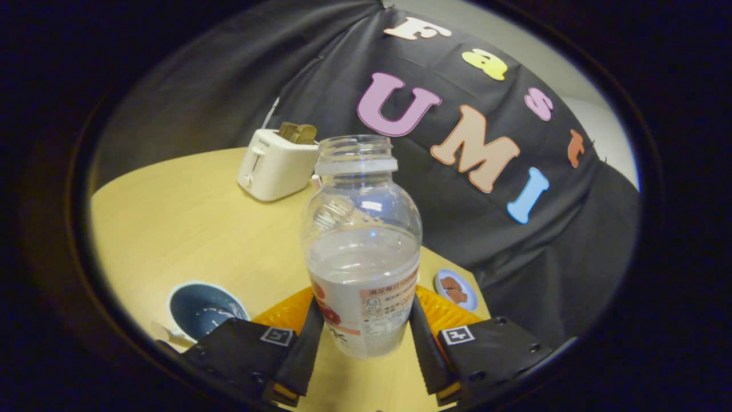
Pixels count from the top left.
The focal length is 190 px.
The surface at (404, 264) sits 8.7 cm from the camera.
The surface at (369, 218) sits 8.5 cm from the camera.
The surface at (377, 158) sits 8.6 cm from the camera.
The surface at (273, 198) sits 40.6 cm from the camera.
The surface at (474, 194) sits 69.4 cm from the camera.
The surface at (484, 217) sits 71.6 cm from the camera.
